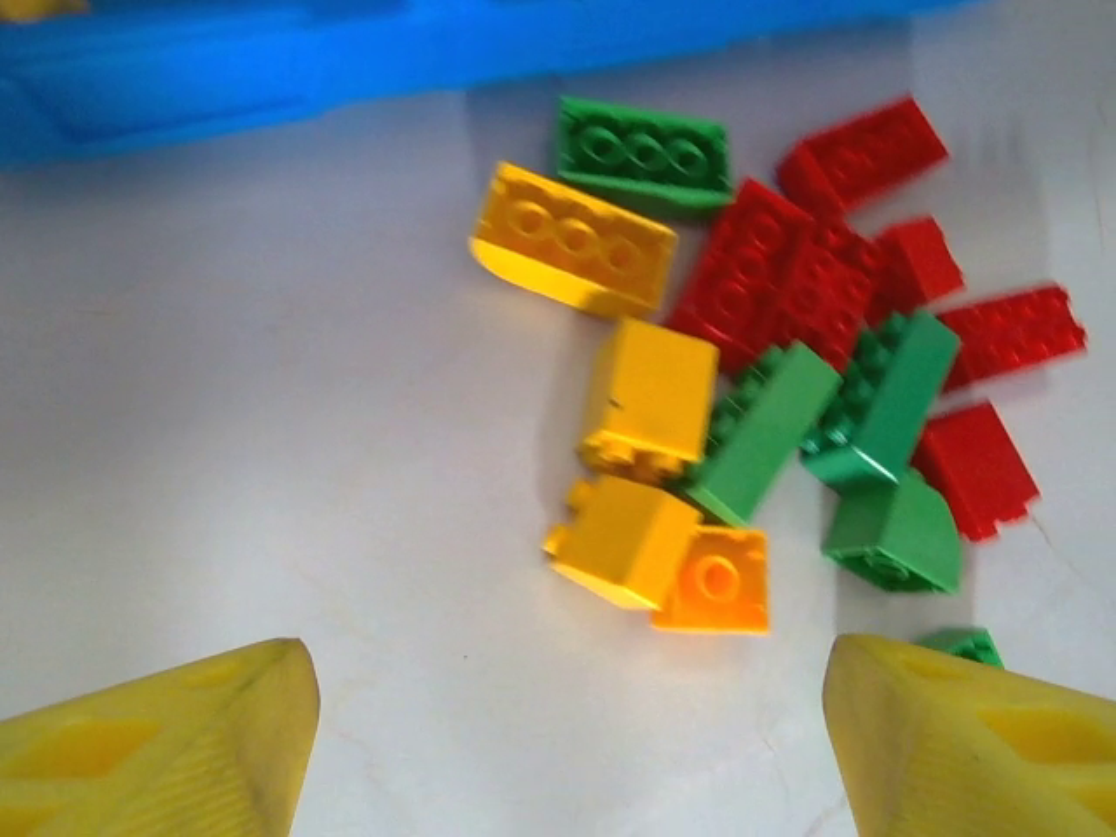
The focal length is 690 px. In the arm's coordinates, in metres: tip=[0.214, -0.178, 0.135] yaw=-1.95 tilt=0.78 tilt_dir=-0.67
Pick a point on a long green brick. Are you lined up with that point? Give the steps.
Long green brick: pixel (862, 443)
Spot straight below the gripper: (460, 645)
Offset right in the image: about 0.124 m
Offset up in the image: about 0.060 m
Image right, in the arm's axes = (cos(yaw), sin(yaw)) = (cos(-1.95), sin(-1.95)) = (-0.370, -0.929)
Image up, in the arm's axes = (-sin(yaw), cos(yaw)) = (0.929, -0.370)
Move = offset right * image right + offset up * image up = 0.124 * (-0.370, -0.929) + 0.060 * (0.929, -0.370) = (0.010, -0.137) m
Target = tip + move = (0.214, -0.178) + (0.010, -0.137) = (0.224, -0.315) m
Length of the move = sqrt(0.010^2 + (-0.137)^2) = 0.137 m
Lined up (within 0.02 m)? 0.137 >= 0.02, so no
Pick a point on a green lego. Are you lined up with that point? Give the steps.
Green lego: pixel (773, 405)
Spot straight below the gripper: (460, 645)
Offset right in the image: about 0.093 m
Offset up in the image: about 0.072 m
Image right, in the arm's axes = (cos(yaw), sin(yaw)) = (cos(-1.95), sin(-1.95)) = (-0.370, -0.929)
Image up, in the arm's axes = (-sin(yaw), cos(yaw)) = (0.929, -0.370)
Move = offset right * image right + offset up * image up = 0.093 * (-0.370, -0.929) + 0.072 * (0.929, -0.370) = (0.032, -0.113) m
Target = tip + move = (0.214, -0.178) + (0.032, -0.113) = (0.246, -0.291) m
Length of the move = sqrt(0.032^2 + (-0.113)^2) = 0.117 m
Lined up (within 0.02 m)? 0.117 >= 0.02, so no
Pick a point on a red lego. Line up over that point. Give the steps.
Red lego: pixel (966, 457)
Spot straight below the gripper: (460, 645)
Offset right in the image: about 0.166 m
Offset up in the image: about 0.059 m
Image right, in the arm's axes = (cos(yaw), sin(yaw)) = (cos(-1.95), sin(-1.95)) = (-0.370, -0.929)
Image up, in the arm's axes = (-sin(yaw), cos(yaw)) = (0.929, -0.370)
Move = offset right * image right + offset up * image up = 0.166 * (-0.370, -0.929) + 0.059 * (0.929, -0.370) = (-0.007, -0.176) m
Target = tip + move = (0.214, -0.178) + (-0.007, -0.176) = (0.207, -0.354) m
Length of the move = sqrt((-0.007)^2 + (-0.176)^2) = 0.176 m
Lined up to begin with (within 0.02 m)? 0.176 >= 0.02, so no
